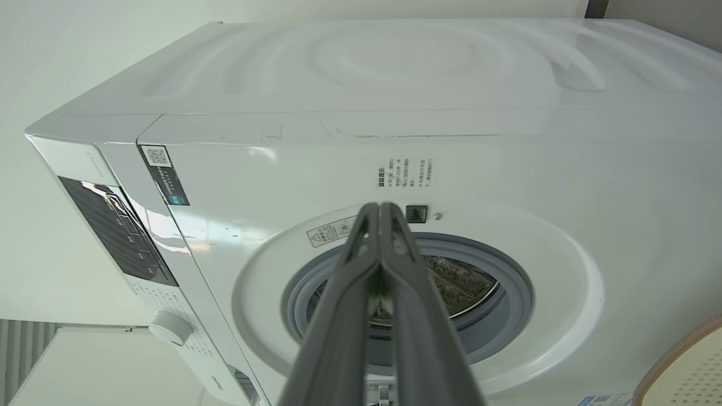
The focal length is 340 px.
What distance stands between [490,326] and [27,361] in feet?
6.118

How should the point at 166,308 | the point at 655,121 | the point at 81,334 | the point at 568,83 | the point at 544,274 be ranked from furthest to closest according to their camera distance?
the point at 81,334 > the point at 166,308 > the point at 544,274 > the point at 568,83 > the point at 655,121

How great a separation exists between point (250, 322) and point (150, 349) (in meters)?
1.199

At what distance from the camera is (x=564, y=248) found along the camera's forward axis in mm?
376

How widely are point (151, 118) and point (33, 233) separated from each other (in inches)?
51.35

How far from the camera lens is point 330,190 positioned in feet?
1.020

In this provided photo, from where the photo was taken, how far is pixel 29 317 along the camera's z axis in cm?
152.4

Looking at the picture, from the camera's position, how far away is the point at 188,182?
12.34 inches

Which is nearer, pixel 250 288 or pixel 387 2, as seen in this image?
pixel 250 288

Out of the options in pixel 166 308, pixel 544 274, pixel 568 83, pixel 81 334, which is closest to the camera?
pixel 568 83

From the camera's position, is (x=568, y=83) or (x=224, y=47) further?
(x=224, y=47)

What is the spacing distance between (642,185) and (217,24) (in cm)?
72.9

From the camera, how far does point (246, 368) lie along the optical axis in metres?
0.559

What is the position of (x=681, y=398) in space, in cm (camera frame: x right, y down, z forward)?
(46.4, 28.4, 45.0)

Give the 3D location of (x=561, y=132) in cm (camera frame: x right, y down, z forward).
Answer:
(16.8, -6.0, 27.2)

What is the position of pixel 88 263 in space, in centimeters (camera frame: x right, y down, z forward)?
(-100.9, 22.5, 126.7)

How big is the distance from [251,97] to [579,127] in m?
0.313

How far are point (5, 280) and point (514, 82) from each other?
6.364 feet

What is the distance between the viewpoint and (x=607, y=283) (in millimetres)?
387

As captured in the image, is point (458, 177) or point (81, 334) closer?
point (458, 177)

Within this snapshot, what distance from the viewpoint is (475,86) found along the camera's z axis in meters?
0.362

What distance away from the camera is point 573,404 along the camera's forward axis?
0.608 m

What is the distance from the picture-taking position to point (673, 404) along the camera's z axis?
1.495 ft
